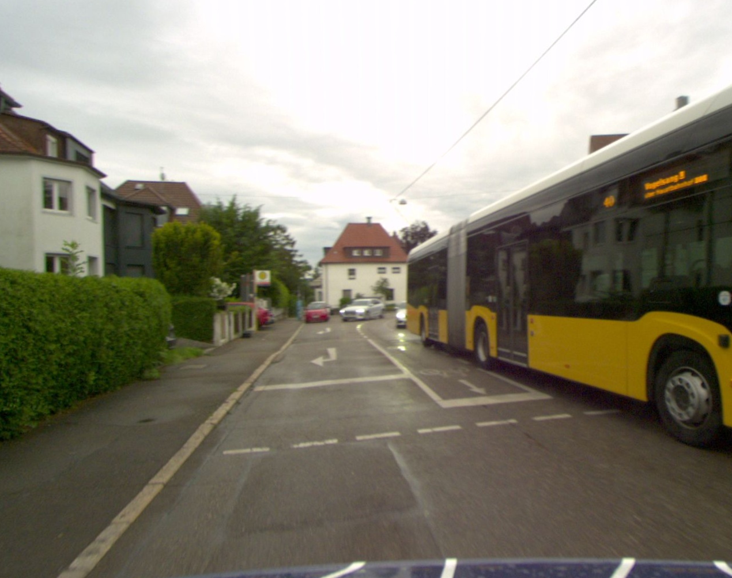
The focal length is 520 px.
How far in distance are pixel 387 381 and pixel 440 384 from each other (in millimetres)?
1244

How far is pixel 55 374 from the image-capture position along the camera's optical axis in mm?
7775

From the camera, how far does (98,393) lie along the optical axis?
948cm

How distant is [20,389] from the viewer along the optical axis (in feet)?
22.7

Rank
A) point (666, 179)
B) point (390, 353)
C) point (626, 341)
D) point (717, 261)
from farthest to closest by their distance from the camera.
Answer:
point (390, 353) > point (626, 341) > point (666, 179) > point (717, 261)

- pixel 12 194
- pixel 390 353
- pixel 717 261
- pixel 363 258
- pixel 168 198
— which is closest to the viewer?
pixel 717 261

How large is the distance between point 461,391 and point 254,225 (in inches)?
1349

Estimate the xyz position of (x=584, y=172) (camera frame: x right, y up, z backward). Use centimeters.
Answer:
(283, 150, -637)

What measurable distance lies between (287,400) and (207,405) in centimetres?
126

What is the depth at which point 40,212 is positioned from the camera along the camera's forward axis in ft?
76.1

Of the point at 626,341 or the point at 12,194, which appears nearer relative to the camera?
the point at 626,341

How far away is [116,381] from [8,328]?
3.63 m

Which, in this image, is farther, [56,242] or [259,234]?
[259,234]

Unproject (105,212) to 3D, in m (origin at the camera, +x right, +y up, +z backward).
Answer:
(-13.70, 4.13, -31.55)

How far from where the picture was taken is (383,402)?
330 inches

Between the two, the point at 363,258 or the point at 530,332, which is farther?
the point at 363,258

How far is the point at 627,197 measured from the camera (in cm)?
531

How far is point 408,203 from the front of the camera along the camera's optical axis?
96.8 feet

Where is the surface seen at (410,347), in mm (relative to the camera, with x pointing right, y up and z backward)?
(1621, -1929, -17193)

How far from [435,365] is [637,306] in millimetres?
7776

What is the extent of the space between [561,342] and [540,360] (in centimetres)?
77

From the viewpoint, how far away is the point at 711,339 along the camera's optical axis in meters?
4.03

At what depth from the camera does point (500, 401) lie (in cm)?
792
